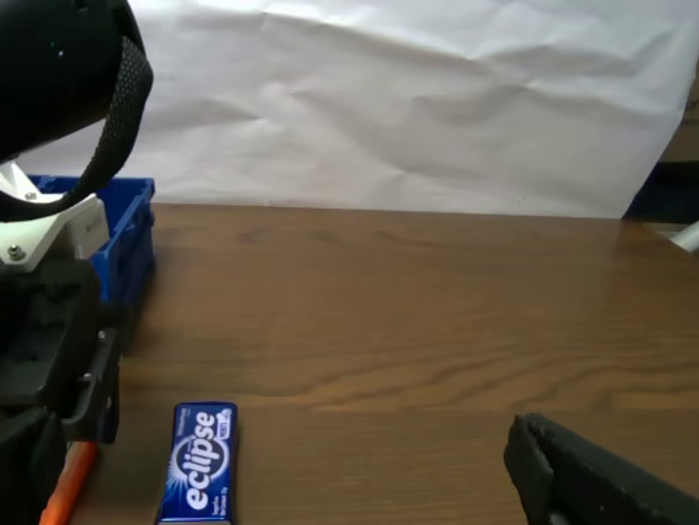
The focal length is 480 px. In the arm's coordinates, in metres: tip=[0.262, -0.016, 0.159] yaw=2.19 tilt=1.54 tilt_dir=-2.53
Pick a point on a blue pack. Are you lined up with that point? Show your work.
Blue pack: pixel (200, 471)
Going straight down, the gripper lands: below the picture
Offset right in the picture ≈ -0.042 m
Offset up in the picture ≈ 0.094 m
Picture right, in the arm's axes = (cos(yaw), sin(yaw)) = (cos(2.19), sin(2.19)) = (-0.580, 0.814)
Picture up, in the arm's axes = (-sin(yaw), cos(yaw)) = (-0.814, -0.580)
Move = offset right × picture right + offset up × picture up = -0.042 × (-0.580, 0.814) + 0.094 × (-0.814, -0.580) = (-0.052, -0.089) m
Goal = tip + move = (0.262, -0.016) + (-0.052, -0.089) = (0.210, -0.105) m
Length of the move = √((-0.052)² + (-0.089)²) = 0.103 m
Lined up (within 0.02 m)? 0.103 ≥ 0.02, so no
